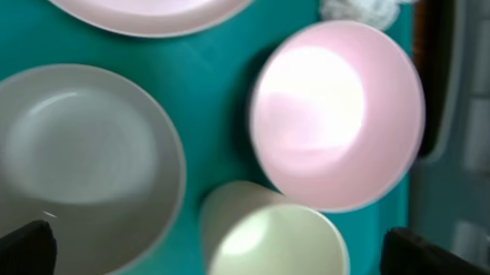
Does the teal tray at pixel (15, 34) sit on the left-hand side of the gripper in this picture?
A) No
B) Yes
B
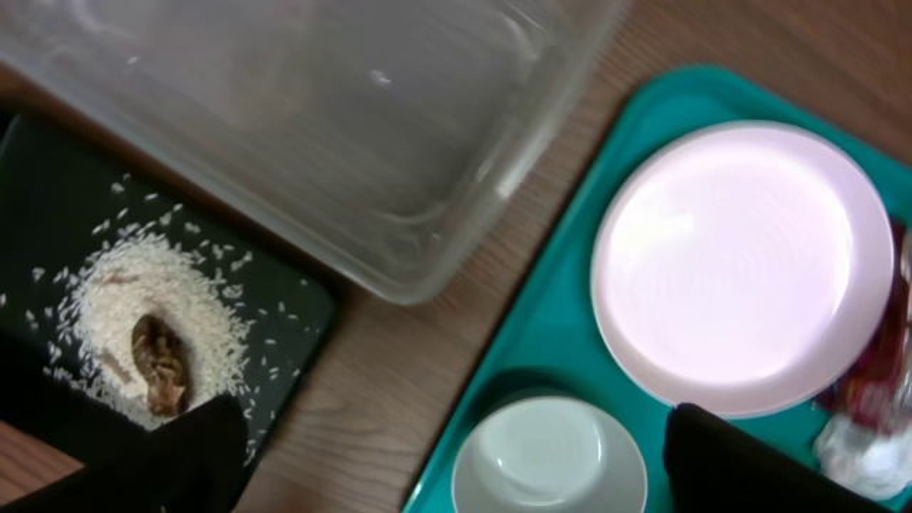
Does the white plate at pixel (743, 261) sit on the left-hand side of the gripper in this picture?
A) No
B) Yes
A
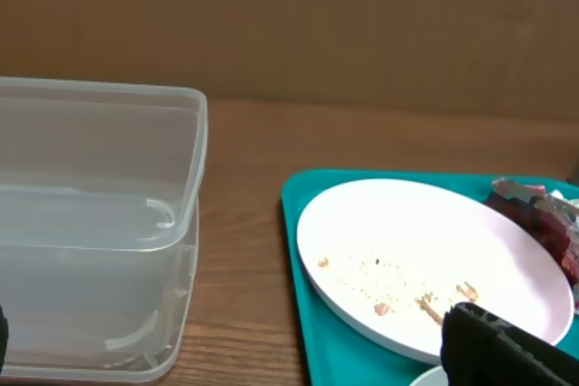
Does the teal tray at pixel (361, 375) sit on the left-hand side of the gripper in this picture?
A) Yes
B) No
B
